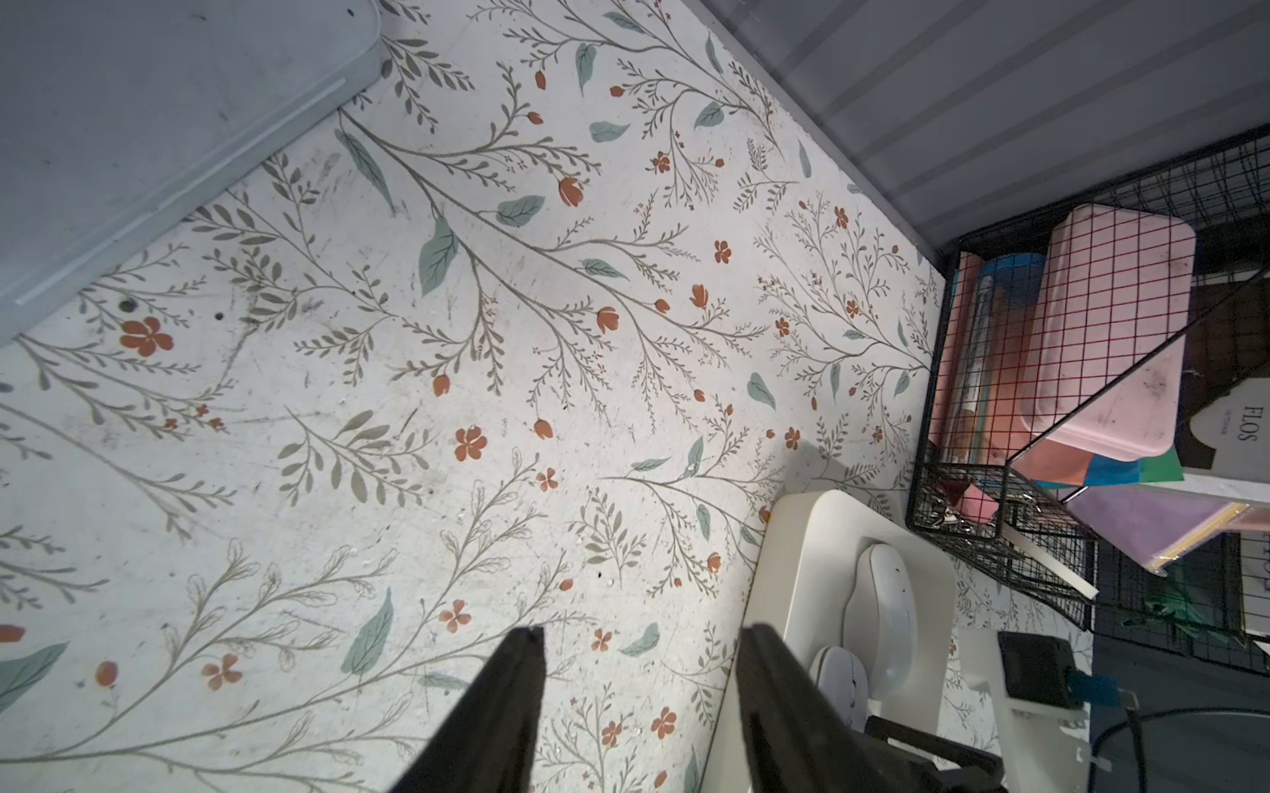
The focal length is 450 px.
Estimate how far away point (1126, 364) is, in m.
0.337
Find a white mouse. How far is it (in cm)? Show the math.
Position in the image: (880, 620)
Opposite edges: (843, 621), (915, 621)
Span in pixels = 915 - 843 = 72 px
Actual span ~ 5.3 cm
Distance = focal length * actual span / span in pixels = 450 * 5.3 / 72 = 33.1 cm
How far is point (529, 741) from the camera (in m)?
0.087
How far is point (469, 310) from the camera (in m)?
0.236
